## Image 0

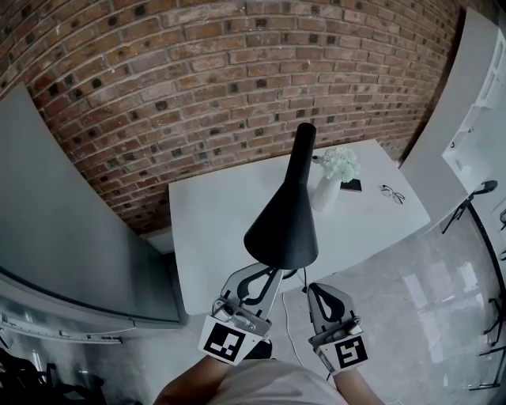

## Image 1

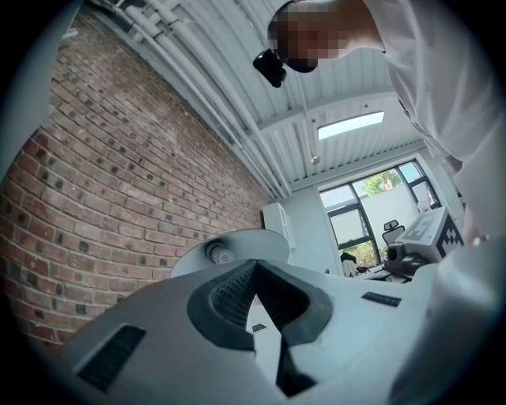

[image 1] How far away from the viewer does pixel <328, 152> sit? Maybe 2.36m.
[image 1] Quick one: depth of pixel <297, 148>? Maybe 2.23m.
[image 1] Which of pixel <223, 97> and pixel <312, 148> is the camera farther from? Pixel <312, 148> is further.
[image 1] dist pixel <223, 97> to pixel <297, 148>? Best guess: 1.63m.
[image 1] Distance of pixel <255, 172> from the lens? About 2.17m from the camera.
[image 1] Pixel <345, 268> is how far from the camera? 1.97m.
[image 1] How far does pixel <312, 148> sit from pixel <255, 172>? Around 1.27m.
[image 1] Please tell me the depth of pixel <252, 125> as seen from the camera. Approximately 1.32m.
